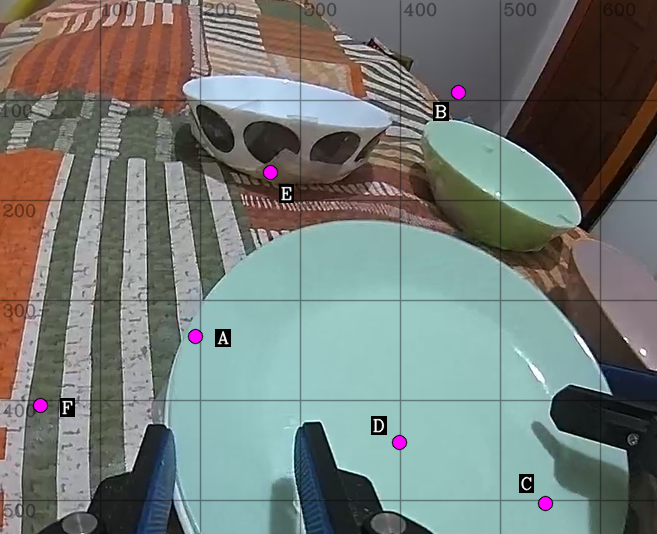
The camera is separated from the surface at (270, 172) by 28 centimetres.
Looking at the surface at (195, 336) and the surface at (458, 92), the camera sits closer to the surface at (195, 336).
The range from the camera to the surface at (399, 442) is 15 centimetres.
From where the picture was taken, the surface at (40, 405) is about 14 centimetres away.
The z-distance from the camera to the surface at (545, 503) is 14 centimetres.
